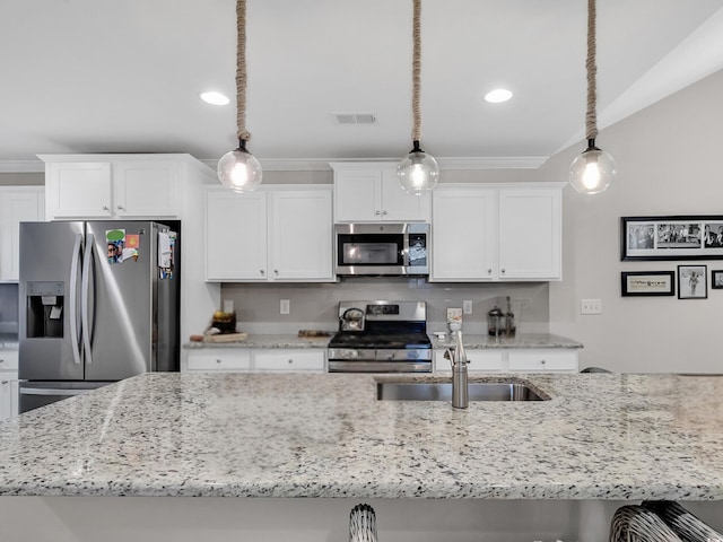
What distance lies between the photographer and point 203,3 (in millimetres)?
1601

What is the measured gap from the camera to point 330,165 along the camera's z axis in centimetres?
335

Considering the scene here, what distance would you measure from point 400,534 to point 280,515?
317 mm

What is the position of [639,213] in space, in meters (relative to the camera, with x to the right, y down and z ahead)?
(2.35, -0.48, 3.60)

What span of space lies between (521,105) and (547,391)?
1.74m

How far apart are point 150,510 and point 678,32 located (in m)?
2.59

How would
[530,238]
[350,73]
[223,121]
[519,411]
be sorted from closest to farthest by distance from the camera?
[519,411], [350,73], [223,121], [530,238]

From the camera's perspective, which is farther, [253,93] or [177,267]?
[177,267]

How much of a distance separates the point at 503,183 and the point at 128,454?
315 centimetres

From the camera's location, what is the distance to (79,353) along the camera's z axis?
2785 mm

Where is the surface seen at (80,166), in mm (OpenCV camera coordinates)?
(-2065, -769, 3137)

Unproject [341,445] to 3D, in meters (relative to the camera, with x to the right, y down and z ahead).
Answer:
(-0.05, 0.43, 1.04)

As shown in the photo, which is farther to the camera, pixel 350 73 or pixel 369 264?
pixel 369 264

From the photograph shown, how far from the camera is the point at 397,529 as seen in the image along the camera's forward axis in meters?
1.11

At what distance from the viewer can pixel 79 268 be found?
281 centimetres

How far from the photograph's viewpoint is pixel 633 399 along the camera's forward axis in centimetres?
144

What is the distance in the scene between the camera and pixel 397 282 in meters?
3.69

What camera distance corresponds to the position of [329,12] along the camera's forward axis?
65.8 inches

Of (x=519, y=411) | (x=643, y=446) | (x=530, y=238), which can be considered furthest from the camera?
(x=530, y=238)

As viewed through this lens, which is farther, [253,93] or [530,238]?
[530,238]

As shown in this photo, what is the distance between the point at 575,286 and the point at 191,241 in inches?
124

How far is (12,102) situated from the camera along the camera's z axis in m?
2.44

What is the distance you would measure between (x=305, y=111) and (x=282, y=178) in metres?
1.22
